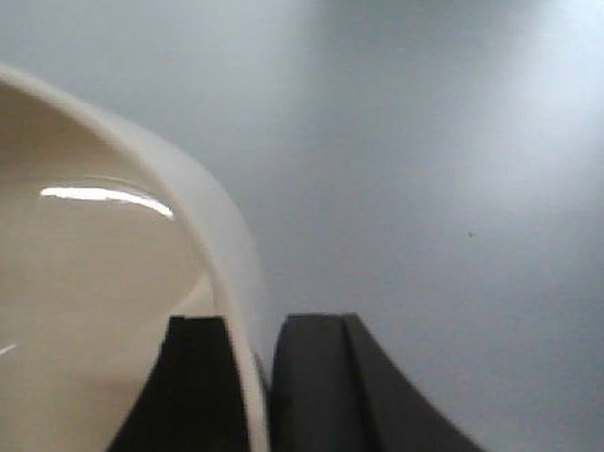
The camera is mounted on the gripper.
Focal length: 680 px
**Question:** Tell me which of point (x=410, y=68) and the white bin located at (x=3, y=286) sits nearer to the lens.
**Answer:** I'd say the white bin located at (x=3, y=286).

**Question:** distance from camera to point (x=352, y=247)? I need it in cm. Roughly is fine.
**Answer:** About 128 cm.

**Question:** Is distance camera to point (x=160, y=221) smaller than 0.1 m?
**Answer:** Nope

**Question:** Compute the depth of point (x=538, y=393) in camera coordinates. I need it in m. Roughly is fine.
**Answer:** 1.13 m.

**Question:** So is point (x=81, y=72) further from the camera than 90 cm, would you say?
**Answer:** Yep

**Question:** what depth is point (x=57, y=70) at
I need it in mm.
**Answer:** It's roughly 1514 mm from the lens.

